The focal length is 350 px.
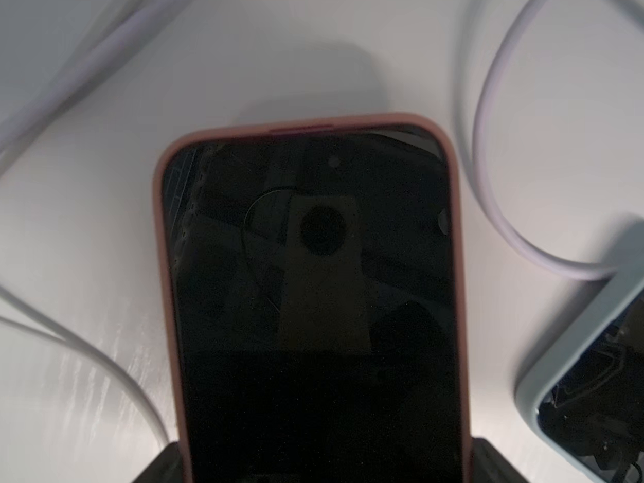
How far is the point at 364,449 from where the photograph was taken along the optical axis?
7.8 cm

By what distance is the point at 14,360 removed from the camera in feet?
0.35

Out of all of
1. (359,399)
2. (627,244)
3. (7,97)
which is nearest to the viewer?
(359,399)

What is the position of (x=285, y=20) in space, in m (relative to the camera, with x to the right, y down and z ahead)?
(-0.011, -0.060, 0.102)

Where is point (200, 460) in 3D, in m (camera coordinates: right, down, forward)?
(-0.028, 0.047, 0.080)

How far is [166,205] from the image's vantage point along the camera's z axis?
0.08 metres

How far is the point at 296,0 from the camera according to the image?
10.1cm

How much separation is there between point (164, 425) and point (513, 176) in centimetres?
13.8

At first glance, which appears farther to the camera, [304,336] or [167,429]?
[167,429]

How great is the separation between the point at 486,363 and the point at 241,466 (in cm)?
8.8

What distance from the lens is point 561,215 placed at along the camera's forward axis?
11.7cm

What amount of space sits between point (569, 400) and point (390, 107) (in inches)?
4.20

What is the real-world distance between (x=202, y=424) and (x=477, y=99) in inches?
4.58

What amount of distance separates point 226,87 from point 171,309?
62 millimetres

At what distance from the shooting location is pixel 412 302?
3.08 inches

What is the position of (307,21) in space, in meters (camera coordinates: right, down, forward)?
(-0.004, -0.061, 0.102)

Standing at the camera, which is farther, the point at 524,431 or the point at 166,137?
the point at 524,431

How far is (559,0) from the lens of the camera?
10.7 centimetres

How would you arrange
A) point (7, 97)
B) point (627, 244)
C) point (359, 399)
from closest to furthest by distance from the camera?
point (359, 399), point (7, 97), point (627, 244)

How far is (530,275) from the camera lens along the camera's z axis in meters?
0.12

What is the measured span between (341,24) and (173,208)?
0.232 ft

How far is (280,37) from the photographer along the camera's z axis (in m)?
0.10
